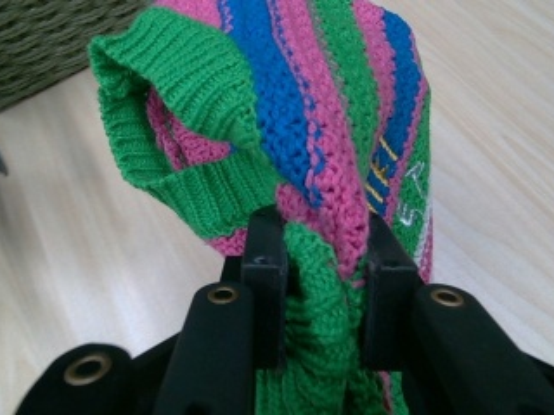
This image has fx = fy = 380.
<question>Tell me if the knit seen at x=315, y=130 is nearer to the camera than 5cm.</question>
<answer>No</answer>
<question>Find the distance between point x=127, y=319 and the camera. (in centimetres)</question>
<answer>The depth is 24.2cm.</answer>
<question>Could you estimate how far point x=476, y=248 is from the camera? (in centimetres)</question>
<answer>It's roughly 23.2cm from the lens.</answer>
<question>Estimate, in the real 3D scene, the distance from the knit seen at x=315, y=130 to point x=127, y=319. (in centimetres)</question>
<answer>Just about 21.0cm.</answer>
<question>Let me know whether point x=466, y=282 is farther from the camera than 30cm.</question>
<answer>No</answer>
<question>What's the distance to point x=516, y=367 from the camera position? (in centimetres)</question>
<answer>Estimated at 5.2cm.</answer>
